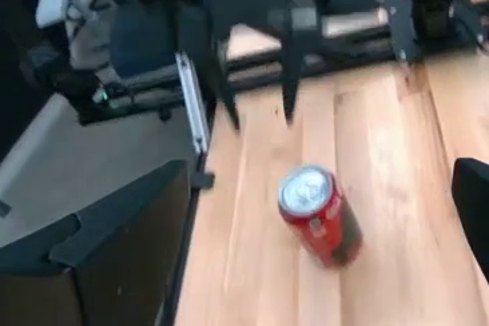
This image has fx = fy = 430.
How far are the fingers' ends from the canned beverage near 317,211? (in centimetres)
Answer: Roughly 30.0 cm.
